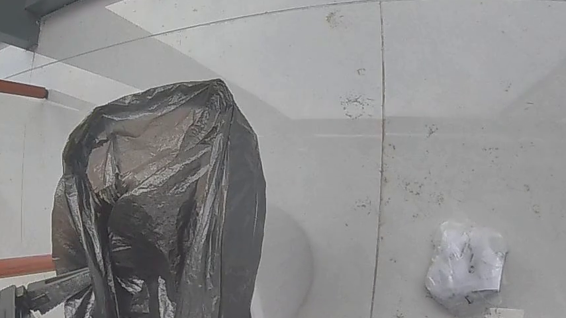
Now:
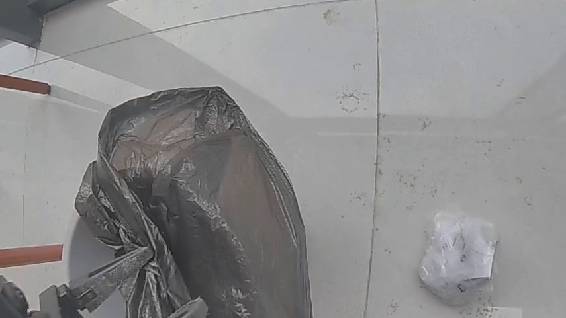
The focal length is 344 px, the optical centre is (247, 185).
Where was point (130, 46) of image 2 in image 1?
[129, 50]
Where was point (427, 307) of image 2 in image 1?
[433, 317]
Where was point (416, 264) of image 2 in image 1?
[422, 274]
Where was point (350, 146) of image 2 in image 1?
[354, 153]
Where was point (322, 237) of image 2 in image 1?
[325, 246]
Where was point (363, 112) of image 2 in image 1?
[367, 117]
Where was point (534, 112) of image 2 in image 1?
[542, 118]
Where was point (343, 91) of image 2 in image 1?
[347, 96]
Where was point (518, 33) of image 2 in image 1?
[525, 36]
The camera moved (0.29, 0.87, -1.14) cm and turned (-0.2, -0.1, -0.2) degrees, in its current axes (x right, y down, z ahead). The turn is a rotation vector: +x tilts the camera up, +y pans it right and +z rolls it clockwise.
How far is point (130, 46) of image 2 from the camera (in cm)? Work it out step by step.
Match in image 1: (129, 50)
Lens distortion: too large to triangulate
Depth ≈ 61.7 cm
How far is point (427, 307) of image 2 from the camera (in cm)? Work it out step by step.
Match in image 1: (433, 317)
Lens distortion: too large to triangulate
Depth ≈ 40.1 cm
